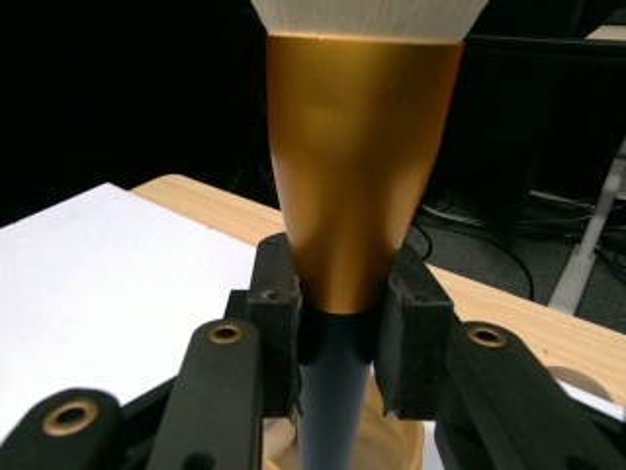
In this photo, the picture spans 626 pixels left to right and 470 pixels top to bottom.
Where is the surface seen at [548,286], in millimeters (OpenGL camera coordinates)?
(753, -166, -1400)

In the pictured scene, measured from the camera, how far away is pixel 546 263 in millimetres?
1499

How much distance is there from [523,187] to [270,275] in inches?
53.95

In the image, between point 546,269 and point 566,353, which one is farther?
point 546,269

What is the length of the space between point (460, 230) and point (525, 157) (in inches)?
18.75

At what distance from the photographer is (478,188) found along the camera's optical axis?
1.510m

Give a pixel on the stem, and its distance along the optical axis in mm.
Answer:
(329, 390), 90 mm

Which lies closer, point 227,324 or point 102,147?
point 227,324

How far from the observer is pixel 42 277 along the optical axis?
0.387m

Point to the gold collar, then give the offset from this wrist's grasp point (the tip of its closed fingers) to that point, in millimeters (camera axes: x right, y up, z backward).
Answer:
(358, 167), offset (4, 16, 50)

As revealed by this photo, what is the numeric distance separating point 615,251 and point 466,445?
1806 millimetres

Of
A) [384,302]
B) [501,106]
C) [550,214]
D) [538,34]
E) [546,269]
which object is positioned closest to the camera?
[384,302]

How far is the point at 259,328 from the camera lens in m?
0.072

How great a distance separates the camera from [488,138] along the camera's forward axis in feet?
4.563

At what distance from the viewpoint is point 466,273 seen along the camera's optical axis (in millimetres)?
1475

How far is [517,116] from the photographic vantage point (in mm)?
1251

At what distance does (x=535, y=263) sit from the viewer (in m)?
1.501

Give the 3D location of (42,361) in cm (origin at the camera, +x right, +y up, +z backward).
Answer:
(-20.2, -9.4, -30.4)

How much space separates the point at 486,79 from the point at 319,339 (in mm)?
1454
